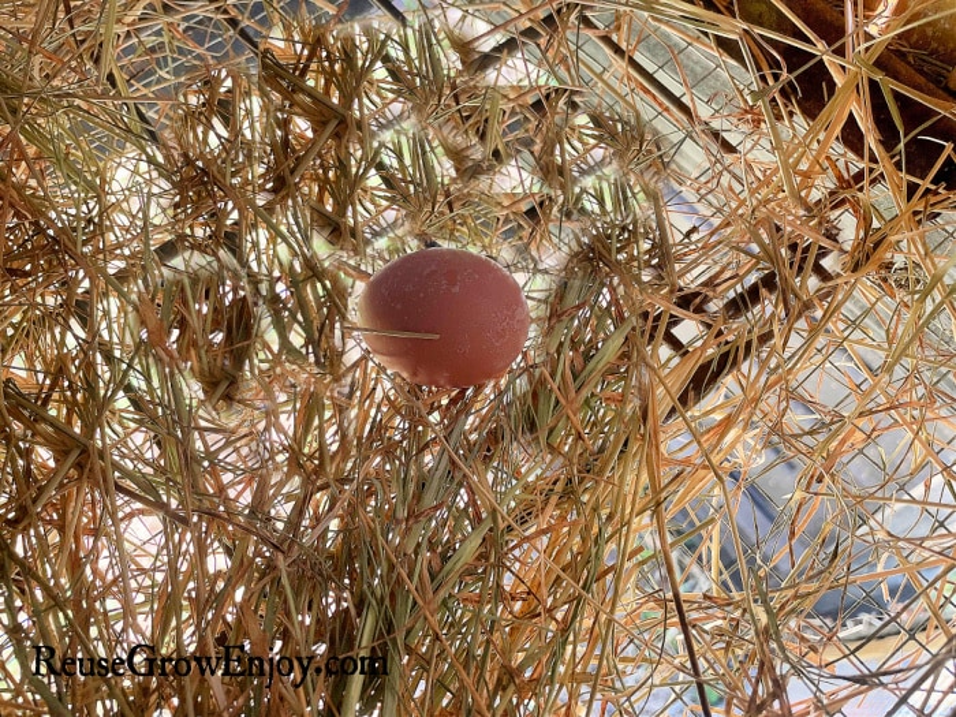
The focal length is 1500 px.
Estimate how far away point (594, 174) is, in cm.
61.4
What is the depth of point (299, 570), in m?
0.50
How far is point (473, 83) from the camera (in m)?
0.60
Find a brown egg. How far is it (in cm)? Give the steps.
Pixel: (447, 314)
Edges: (358, 306), (527, 328)
Span in pixels = √((527 − 358)² + (328 − 306)²) = 170 px
Physical span ≈ 5.6 cm
Depth = focal length × physical span / span in pixels = 1500 × 5.6 / 170 = 49.4 cm
